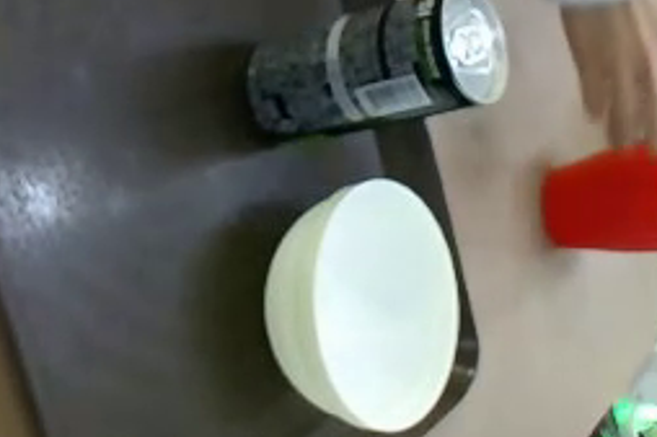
What size is the Pepsi can at (x=384, y=60) along its longest edge? I need it in centimeters. Tell me briefly. Answer: It's 12.0 cm long.
How broad is the Pepsi can at (x=384, y=60)? I need it in centimeters. Tell me briefly. Answer: About 4.7 cm.
i need the depth for the Pepsi can at (x=384, y=60)
I need it in centimeters. Tell me briefly. Answer: Around 37.5 cm.
how far the white bowl at (x=368, y=301) from the Pepsi can at (x=384, y=60)
I need it in centimeters. Tell me briefly. Answer: ~10.7 cm
